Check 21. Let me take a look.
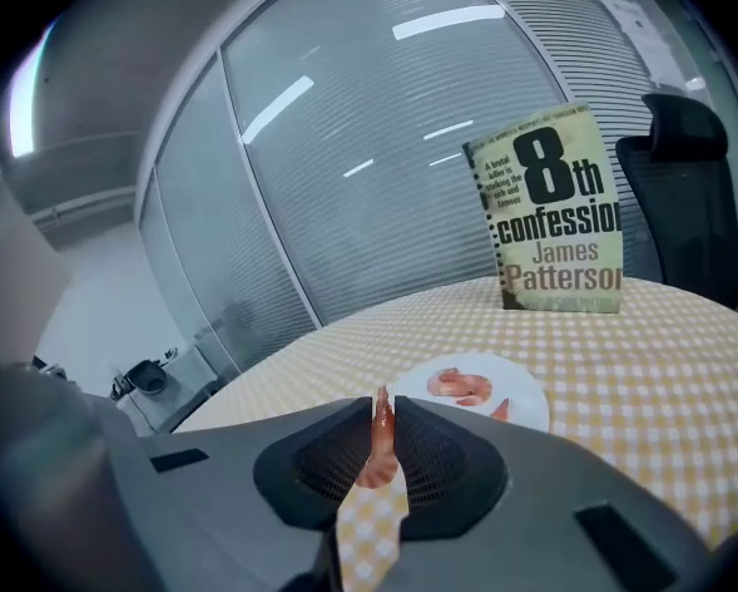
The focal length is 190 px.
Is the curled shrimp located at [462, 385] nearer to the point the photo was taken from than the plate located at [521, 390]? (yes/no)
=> no
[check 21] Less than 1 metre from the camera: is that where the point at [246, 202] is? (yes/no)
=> yes
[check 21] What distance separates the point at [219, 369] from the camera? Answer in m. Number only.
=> 1.513
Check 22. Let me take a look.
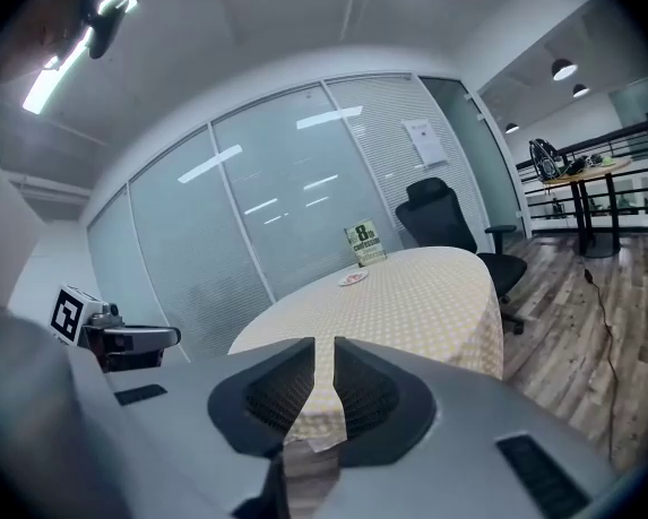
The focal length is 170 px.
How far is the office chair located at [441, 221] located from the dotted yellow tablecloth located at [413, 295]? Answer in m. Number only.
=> 0.973
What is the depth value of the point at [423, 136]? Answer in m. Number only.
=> 1.249
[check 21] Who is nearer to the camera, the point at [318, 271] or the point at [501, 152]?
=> point at [501, 152]
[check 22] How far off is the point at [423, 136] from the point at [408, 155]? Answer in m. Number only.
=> 0.300
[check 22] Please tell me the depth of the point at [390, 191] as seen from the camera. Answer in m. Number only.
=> 1.279
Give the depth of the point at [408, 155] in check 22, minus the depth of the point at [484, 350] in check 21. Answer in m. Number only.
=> 1.066
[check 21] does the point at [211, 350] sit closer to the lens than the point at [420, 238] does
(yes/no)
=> no
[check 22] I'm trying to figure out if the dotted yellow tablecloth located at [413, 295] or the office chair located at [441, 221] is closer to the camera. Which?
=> dotted yellow tablecloth
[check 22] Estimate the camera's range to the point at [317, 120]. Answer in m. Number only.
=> 1.196
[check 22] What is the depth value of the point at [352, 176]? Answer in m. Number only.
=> 1.256
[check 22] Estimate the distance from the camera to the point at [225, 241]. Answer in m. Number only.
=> 1.218
